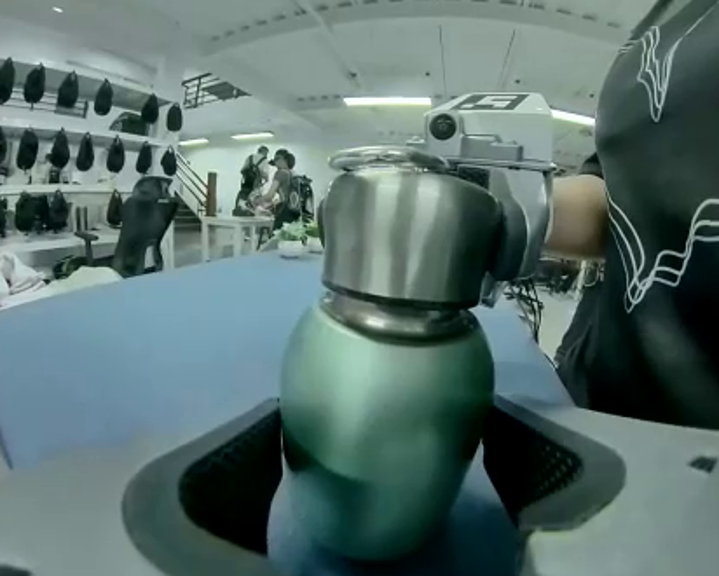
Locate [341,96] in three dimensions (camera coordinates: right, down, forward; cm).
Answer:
(-34.8, -315.1, 374.6)

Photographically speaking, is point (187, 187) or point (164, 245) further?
point (187, 187)

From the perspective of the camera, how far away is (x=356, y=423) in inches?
3.01

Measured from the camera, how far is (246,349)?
0.788 feet

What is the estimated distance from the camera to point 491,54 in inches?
79.71

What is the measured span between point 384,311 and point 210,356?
209 millimetres

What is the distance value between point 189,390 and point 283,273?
1.183 feet

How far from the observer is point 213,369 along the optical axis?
0.20m

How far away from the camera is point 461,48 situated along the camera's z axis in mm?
2038

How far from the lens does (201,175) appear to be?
5.38 meters

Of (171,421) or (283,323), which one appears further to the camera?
(283,323)

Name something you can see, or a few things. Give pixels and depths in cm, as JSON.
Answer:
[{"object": "green metal bottle", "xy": [386, 414], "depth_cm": 7.5}]

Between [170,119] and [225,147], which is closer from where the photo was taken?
[170,119]

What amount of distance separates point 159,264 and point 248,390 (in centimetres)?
220.6

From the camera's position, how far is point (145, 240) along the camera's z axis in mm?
1526

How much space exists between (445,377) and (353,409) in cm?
2.9

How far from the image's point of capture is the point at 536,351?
271 mm

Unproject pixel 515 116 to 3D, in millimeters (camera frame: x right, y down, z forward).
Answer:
(96, -107, 129)
